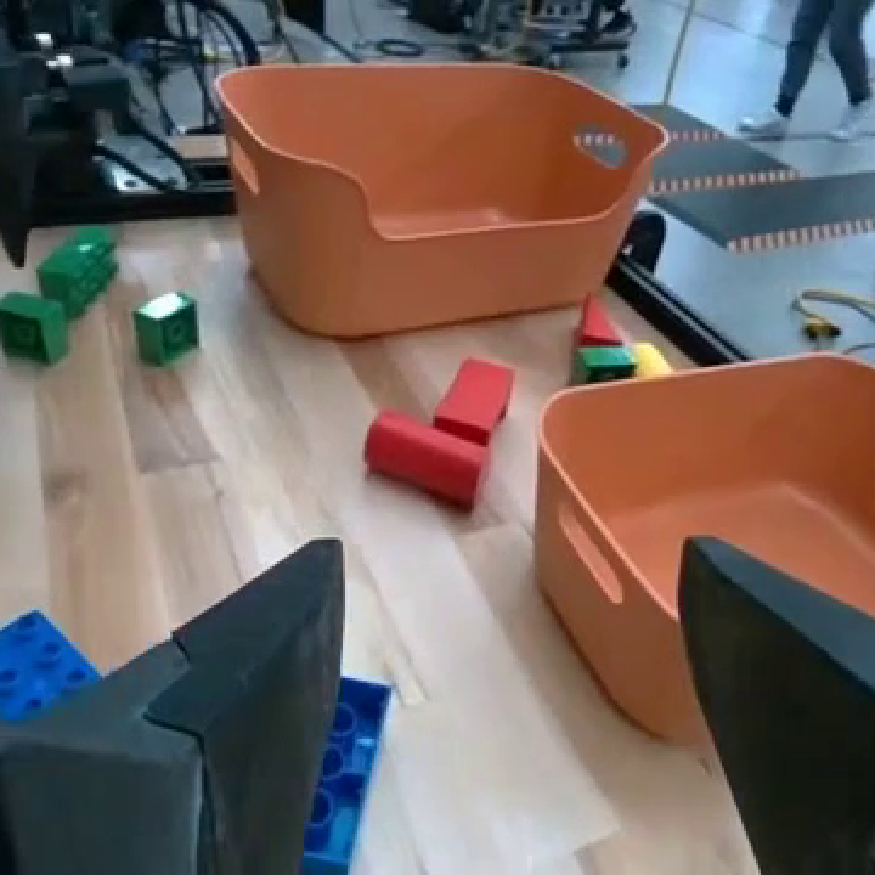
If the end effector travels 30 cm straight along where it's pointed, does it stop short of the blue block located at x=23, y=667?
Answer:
No.
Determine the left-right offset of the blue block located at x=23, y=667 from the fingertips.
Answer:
Left: 15.5 cm.
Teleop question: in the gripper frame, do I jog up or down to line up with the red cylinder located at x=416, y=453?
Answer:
Down.
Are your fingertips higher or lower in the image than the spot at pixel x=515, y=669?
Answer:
Higher.
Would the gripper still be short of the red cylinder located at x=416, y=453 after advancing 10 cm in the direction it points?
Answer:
Yes.
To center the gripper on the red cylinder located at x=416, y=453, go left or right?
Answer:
Left.
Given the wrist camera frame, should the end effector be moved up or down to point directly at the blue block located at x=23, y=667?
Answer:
Down.
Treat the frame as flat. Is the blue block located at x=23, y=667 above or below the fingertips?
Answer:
Below.
